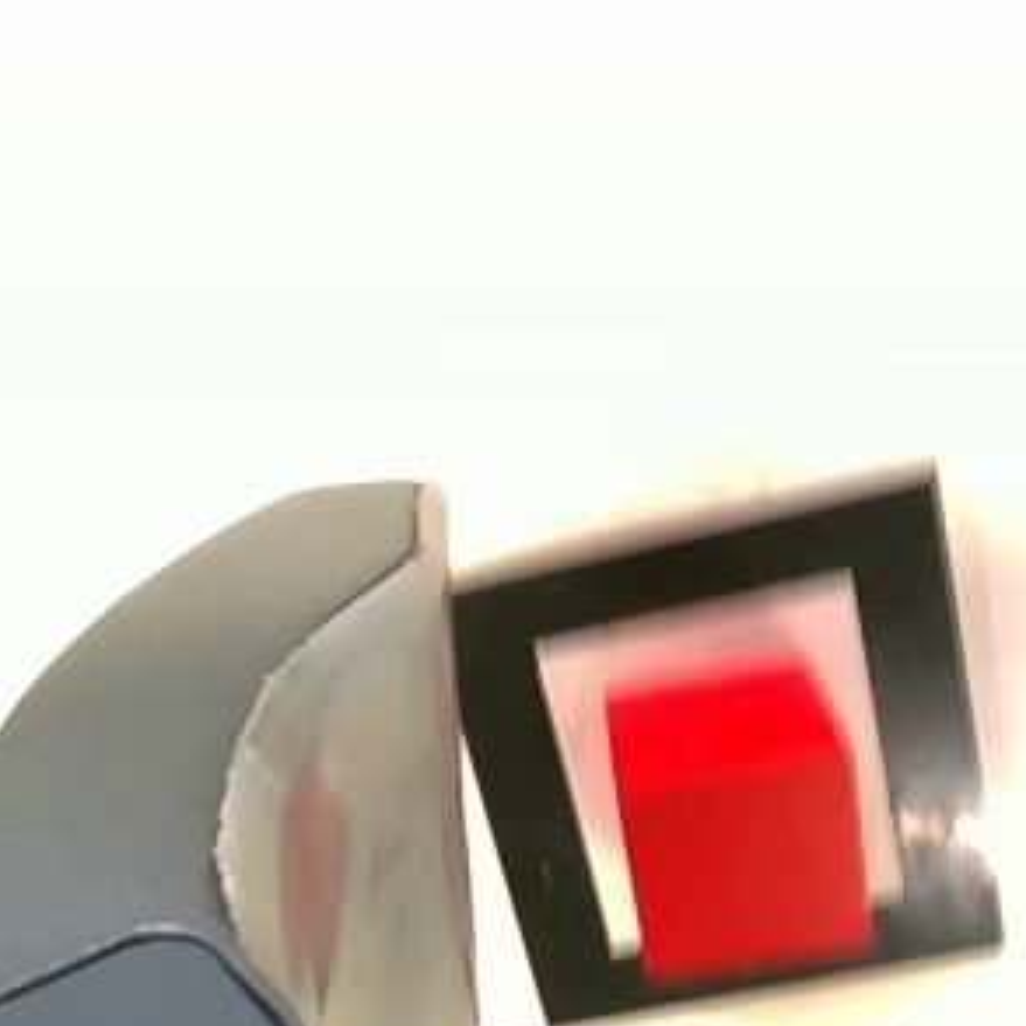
[request] Is the width of the matte solid red cube above 3 centimetres? Reply YES or NO.
[reply] YES.
[request] camera to the matte solid red cube distance pls
Report lengths in cm. Don't use digits.
[reply] Twenty-four centimetres.
